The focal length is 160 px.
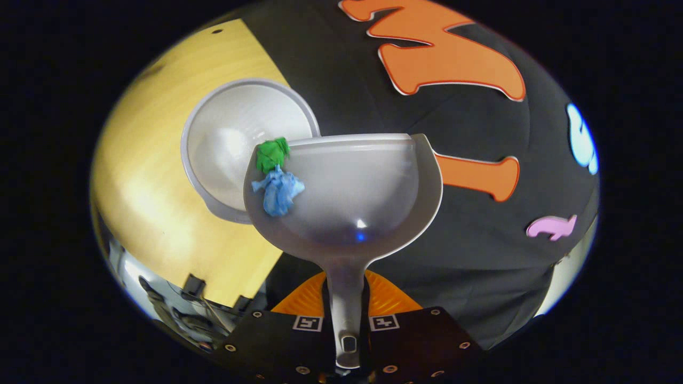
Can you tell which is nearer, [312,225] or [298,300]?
[298,300]

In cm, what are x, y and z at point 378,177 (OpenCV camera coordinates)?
(3.8, -3.2, 16.3)

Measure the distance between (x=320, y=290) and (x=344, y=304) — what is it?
0.068 feet

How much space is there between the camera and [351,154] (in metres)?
0.164

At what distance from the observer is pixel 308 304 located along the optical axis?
79mm

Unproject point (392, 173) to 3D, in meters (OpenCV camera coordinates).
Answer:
(0.054, -0.038, 0.163)

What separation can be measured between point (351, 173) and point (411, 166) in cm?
6.7

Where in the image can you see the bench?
(144, 186)

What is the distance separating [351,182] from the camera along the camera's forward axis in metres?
0.165

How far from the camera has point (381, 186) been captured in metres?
0.163

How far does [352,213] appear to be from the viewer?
0.163 meters

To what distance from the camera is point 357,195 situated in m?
0.164

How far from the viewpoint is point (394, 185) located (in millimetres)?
162

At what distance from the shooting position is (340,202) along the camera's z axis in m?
0.165

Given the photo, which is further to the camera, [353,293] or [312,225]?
[312,225]

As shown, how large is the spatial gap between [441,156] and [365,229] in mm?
442

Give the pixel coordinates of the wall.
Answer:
[479,224]
